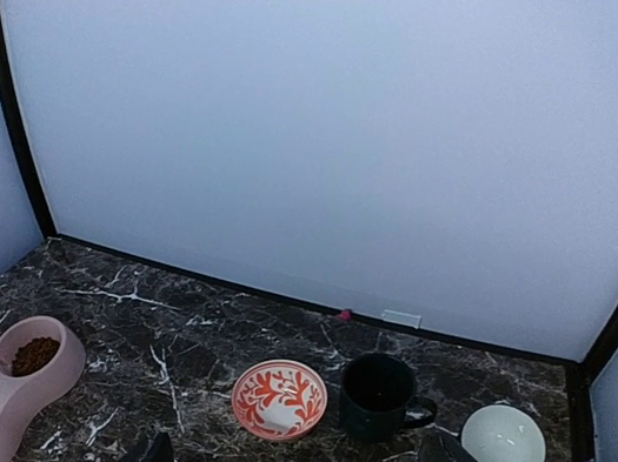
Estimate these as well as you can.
### Determine whether the bowl @ (278, 394) is narrower than 20 cm. Return a boolean.
True

### Checking: how far is the dark mug @ (378, 388) from my camera right now? No need to be exact.
Approximately 49 cm.

### If I drew a straight line from the bowl @ (278, 394) to the dark mug @ (378, 388), how long would it be? No need to be exact.
Approximately 13 cm.

